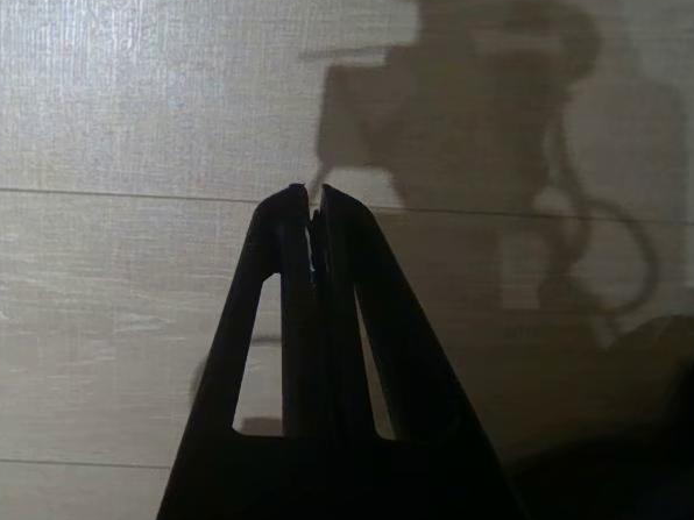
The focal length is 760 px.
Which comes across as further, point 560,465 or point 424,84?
point 560,465

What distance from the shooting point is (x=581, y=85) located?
47.5 cm

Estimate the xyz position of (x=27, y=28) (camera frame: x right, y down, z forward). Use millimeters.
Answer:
(-186, -136, 418)

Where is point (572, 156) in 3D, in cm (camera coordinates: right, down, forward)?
(13.7, -6.5, 48.9)

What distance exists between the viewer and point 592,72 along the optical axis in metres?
0.473

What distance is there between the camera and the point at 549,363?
0.536 meters

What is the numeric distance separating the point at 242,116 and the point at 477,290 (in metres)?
0.190

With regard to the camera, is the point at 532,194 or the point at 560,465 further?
the point at 560,465

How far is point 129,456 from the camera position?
1.703 feet

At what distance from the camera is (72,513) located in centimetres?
52.9

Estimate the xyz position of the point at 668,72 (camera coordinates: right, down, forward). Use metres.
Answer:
(0.190, -0.113, 0.479)

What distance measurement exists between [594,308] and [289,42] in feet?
0.872

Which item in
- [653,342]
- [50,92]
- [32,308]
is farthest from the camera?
[653,342]

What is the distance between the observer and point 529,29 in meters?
0.459

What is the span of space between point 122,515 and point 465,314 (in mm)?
282

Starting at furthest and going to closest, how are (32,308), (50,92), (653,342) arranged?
1. (653,342)
2. (32,308)
3. (50,92)

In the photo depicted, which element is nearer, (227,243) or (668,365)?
(227,243)

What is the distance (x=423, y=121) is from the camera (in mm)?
469

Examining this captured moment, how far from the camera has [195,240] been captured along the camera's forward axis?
474 mm

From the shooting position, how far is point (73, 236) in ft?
1.515

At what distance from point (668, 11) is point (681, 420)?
278 mm

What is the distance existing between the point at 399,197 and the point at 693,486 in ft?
0.728

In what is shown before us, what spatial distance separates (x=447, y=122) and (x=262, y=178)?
0.118 meters
